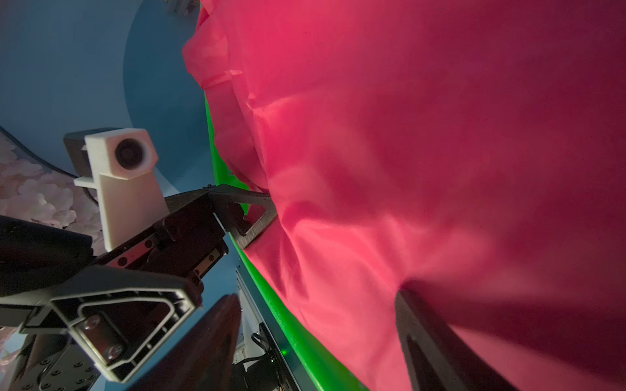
Measured from the camera, pixel (x=324, y=305) is 12cm away.
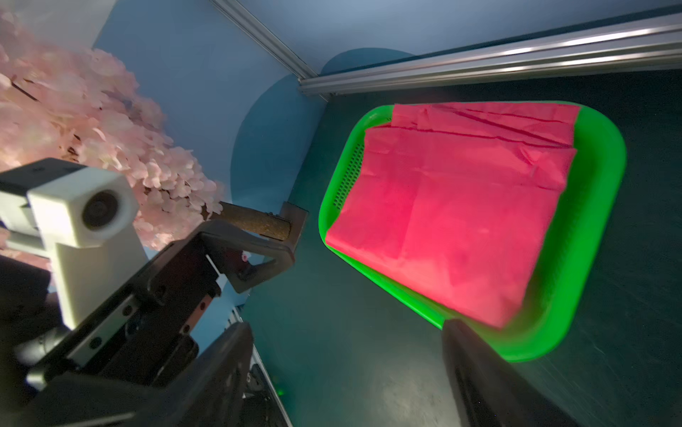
Measured from the camera, pixel (x=147, y=52) is 53cm away.
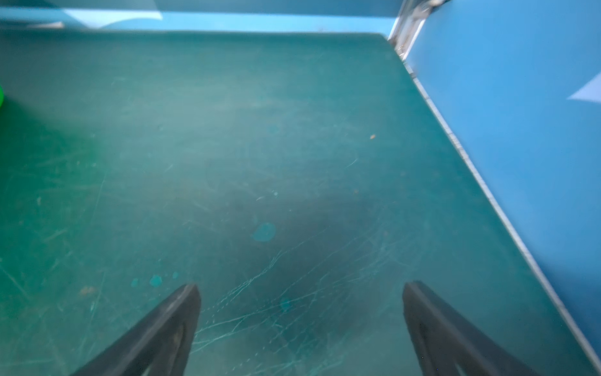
Measured from the camera, pixel (x=241, y=318) is 16cm away.
